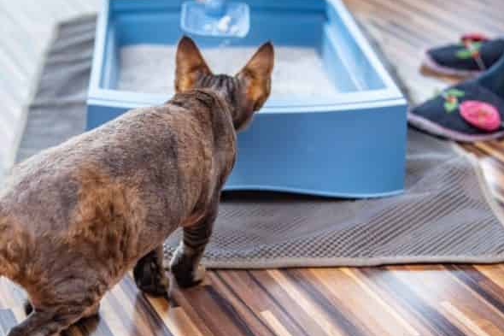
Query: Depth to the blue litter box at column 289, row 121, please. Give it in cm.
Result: Around 233 cm
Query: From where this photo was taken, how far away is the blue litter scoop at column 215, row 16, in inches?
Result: Around 103 in
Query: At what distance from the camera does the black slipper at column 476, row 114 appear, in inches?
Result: Around 103 in
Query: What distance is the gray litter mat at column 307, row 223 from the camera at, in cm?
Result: Around 232 cm
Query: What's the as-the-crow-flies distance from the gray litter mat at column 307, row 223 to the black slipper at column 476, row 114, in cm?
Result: Around 41 cm
